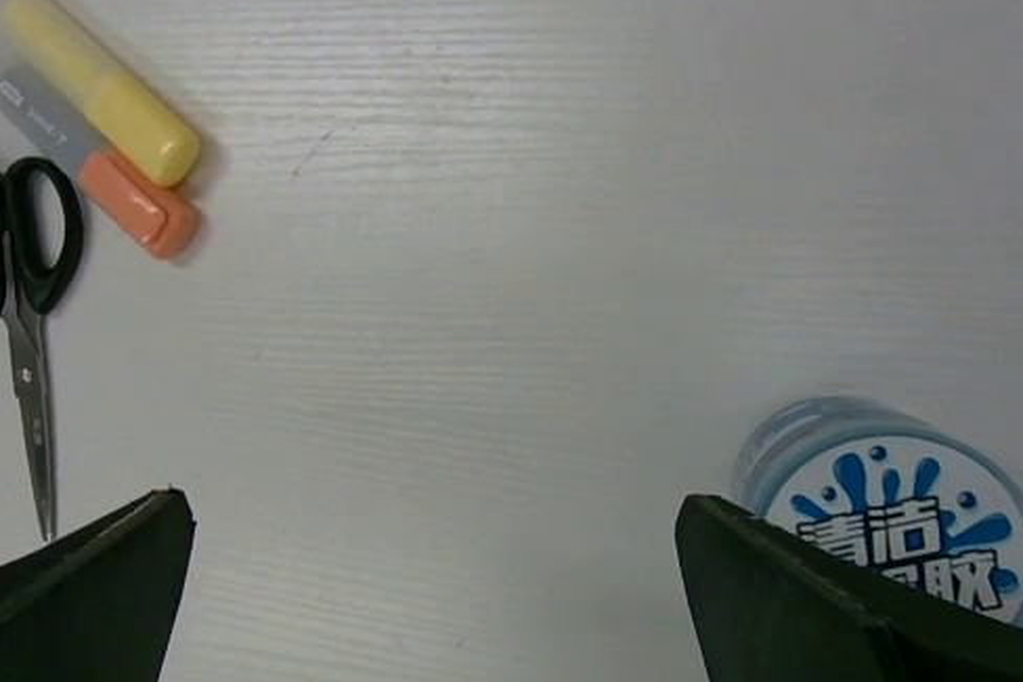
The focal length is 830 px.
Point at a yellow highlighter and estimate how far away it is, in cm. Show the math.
Location: (116, 103)
Edge pixels: (65, 95), (106, 50)
Apparent span = √((106 − 65)² + (95 − 50)²) = 61 px
Physical span ≈ 2.3 cm
Depth = focal length × physical span / apparent span = 830 × 2.3 / 61 = 31.3 cm
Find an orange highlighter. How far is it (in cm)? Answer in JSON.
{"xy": [149, 210], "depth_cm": 30.2}
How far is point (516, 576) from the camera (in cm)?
29.2
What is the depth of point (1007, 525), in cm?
18.4
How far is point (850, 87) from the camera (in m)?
0.25
